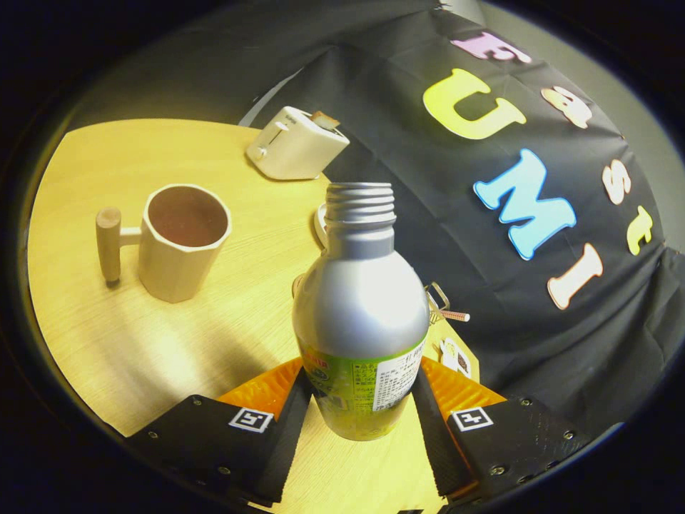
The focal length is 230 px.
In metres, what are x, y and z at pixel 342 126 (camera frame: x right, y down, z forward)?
(-0.010, -0.559, 0.743)

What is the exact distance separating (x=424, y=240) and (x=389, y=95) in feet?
2.094

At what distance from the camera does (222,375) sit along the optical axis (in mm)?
184

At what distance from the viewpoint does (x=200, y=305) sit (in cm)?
22.6

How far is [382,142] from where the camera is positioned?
27.95 inches

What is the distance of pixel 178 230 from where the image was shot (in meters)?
0.218

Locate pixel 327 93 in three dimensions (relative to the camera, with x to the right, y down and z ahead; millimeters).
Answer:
(-82, -765, 722)

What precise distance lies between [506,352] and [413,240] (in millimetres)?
637

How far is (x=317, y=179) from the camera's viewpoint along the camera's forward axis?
0.692 metres

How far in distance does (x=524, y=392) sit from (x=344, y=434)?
80.3cm

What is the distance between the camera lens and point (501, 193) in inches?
23.38

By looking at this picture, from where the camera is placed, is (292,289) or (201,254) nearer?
(201,254)

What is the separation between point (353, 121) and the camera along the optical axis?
0.723 metres

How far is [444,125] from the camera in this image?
1.997ft

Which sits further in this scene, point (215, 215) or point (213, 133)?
point (213, 133)

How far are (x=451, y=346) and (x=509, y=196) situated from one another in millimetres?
557

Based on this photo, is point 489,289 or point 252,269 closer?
point 252,269
